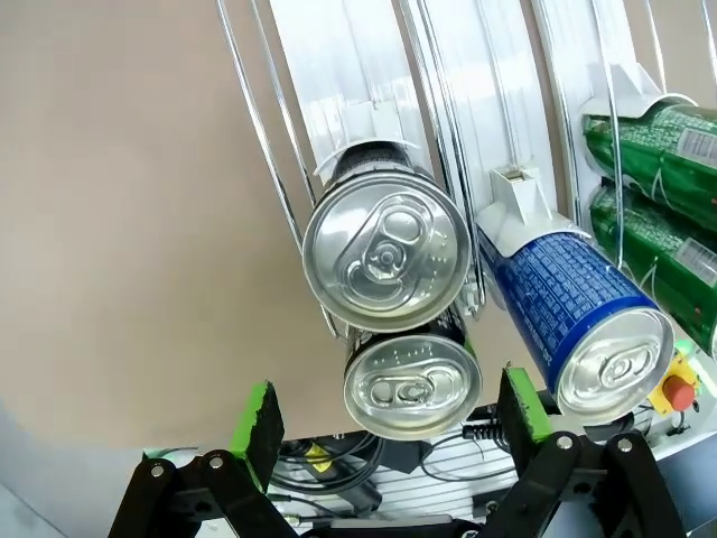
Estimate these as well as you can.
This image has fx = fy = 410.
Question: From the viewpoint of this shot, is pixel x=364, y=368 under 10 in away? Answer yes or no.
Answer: yes

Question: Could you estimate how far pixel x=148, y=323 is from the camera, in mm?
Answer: Approximately 288 mm.

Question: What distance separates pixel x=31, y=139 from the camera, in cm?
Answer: Roughly 22.5 cm.

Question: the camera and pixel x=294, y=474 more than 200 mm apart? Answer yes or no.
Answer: yes

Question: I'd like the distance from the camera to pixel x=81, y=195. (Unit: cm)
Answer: The depth is 24.5 cm.

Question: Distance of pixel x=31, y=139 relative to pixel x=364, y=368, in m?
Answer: 0.296 m or so.

